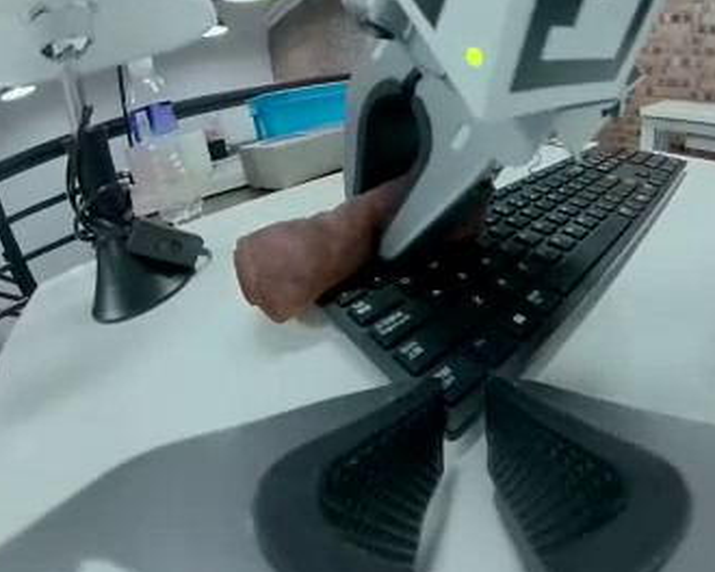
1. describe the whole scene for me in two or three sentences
a white tabletop has a black keyboard on it, and a white and gray robot arm is holding a brown cloth against the keys. a lamp-like stand with a black base and a clear plastic bottle are off to the left, with a blue bin behind them. there's a brick-patterned wall at the back right, and the dark fingertips of another gripper show at the bottom.
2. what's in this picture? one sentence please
a robot arm is pressing a brown cloth onto a black keyboard on a white table, with another gripper's dark fingers in the foreground.
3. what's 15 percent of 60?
it's 9
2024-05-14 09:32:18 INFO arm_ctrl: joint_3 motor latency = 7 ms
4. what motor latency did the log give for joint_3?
the log gave a motor latency of 7 ms for joint_3.
5. Distance of pixel <529, 464> from the lens?
Looks like 85 millimetres.
6. I'd like to know how much farther pixel <191, 421> is than pixel <388, 24> from where the camera is.
It's 67 millimetres farther away.
7. distance from camera to the cloth @ <300, 258>?
Roughly 165 millimetres.
8. Of pixel <568, 53> and pixel <388, 341>, which one is farther from the camera?
Looks like pixel <388, 341>.
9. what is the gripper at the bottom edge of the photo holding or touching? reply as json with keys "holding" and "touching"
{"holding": null, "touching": "black keyboard, apparently at its near corner"}
